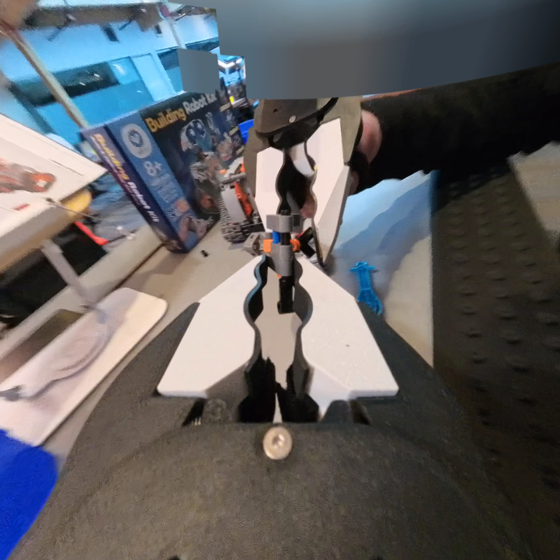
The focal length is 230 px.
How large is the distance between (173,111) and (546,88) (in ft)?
1.652

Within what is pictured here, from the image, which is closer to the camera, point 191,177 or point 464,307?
point 464,307

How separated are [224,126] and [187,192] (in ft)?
0.637

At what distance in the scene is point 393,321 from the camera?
23.6 cm

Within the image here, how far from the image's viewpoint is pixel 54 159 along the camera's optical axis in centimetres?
33.1

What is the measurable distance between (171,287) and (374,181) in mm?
348

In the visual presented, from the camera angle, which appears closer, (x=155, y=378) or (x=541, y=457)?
(x=155, y=378)

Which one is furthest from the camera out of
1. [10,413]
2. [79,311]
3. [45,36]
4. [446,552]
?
[45,36]

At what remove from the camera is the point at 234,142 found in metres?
0.554

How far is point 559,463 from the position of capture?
0.128 m

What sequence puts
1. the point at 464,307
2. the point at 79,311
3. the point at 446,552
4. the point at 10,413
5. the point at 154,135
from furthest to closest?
the point at 79,311 > the point at 154,135 > the point at 10,413 > the point at 464,307 > the point at 446,552

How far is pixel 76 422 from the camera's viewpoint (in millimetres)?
260

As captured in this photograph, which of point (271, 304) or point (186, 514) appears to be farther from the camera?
point (271, 304)

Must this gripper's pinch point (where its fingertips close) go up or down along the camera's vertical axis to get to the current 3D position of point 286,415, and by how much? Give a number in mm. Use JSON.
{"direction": "down", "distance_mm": 132}

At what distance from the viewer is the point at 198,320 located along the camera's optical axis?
3.36 inches

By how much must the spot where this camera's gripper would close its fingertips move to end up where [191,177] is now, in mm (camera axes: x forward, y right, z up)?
(300, -170, 181)

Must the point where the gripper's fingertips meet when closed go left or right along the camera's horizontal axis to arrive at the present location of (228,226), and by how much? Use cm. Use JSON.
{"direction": "left", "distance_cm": 8.9}

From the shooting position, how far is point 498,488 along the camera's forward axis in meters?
0.128

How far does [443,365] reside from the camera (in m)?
0.183

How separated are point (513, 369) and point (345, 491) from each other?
0.193 meters

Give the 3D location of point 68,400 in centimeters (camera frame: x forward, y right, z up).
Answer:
(28.1, -25.3, -14.4)

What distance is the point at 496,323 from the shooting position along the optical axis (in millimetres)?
187

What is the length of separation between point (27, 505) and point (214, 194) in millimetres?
491

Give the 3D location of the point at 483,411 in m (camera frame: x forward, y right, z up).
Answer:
(0.152, 0.132, -0.085)

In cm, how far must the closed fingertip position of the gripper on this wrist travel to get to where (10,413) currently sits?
40.8

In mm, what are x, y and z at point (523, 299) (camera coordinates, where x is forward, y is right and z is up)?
(194, 201, -16)

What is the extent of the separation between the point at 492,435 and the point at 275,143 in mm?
248
